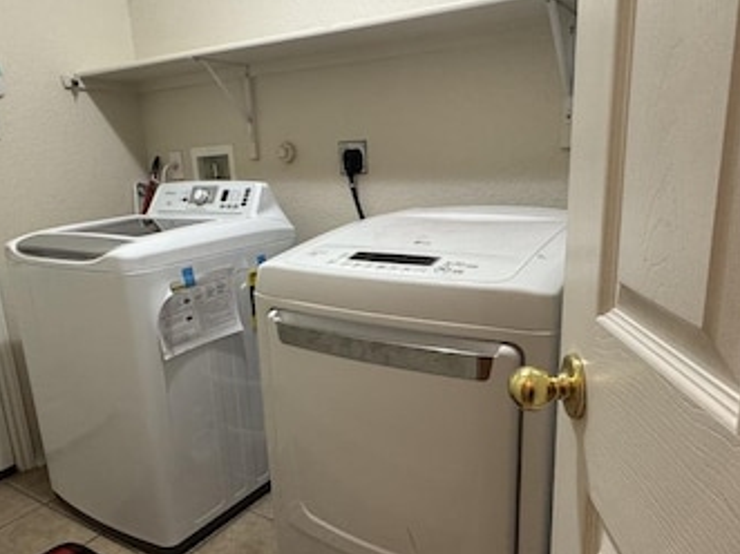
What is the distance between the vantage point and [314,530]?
1270 millimetres

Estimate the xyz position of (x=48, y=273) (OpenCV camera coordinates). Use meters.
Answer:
(-0.92, 0.00, 1.61)

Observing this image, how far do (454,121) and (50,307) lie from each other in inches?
51.7

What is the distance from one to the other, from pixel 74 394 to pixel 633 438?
66.6 inches

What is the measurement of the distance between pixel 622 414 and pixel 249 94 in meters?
1.92

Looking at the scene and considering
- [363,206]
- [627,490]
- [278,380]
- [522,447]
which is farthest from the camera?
[363,206]

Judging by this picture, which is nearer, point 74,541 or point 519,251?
point 519,251

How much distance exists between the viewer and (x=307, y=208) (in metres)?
2.06

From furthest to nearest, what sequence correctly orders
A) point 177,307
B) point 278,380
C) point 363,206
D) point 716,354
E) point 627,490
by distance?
1. point 363,206
2. point 177,307
3. point 278,380
4. point 627,490
5. point 716,354

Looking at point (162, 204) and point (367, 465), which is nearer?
point (367, 465)

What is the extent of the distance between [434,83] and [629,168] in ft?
4.43

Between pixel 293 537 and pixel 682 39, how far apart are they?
1.31 m

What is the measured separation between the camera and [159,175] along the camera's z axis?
98.7 inches

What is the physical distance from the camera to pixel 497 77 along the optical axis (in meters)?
1.63

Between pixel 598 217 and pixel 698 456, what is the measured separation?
9.7 inches

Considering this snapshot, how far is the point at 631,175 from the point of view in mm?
471

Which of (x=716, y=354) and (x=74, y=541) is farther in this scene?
(x=74, y=541)

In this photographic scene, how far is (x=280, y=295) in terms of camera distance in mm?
1189

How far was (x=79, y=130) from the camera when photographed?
7.48 feet

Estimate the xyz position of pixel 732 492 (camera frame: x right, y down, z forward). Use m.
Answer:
(0.21, 0.13, 0.32)

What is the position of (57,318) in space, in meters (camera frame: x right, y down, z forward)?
(-0.92, 0.13, 1.64)

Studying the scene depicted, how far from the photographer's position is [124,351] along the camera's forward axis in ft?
4.98

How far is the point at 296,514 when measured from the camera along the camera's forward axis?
1.30 meters
